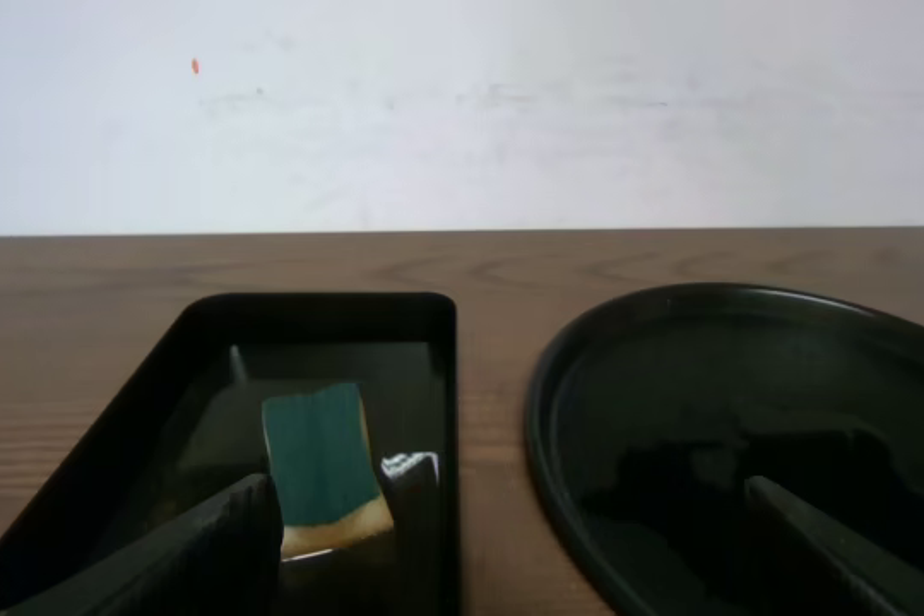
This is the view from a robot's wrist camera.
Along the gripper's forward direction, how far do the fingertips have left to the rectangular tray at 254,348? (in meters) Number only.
0.285
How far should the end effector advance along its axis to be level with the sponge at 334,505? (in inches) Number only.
5.3
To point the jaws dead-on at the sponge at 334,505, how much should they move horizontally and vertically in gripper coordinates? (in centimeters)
left by 8.6 and down by 14.0
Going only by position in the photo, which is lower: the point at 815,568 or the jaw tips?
the point at 815,568
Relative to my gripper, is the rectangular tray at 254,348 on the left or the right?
left
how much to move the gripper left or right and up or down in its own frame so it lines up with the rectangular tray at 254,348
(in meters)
left by 0.188 and down by 0.135
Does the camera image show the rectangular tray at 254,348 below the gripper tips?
no
